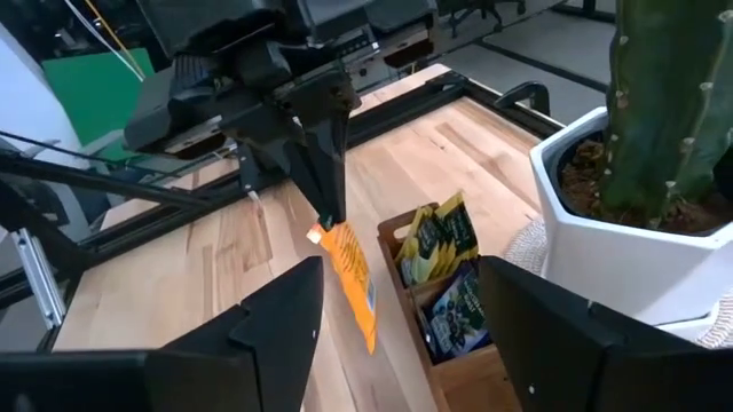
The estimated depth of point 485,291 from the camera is 101 millimetres.
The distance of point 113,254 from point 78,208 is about 1425 millimetres.
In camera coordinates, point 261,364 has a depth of 60 millimetres.
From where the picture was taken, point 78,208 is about 1685 millimetres away.
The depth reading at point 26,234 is 536 millimetres.
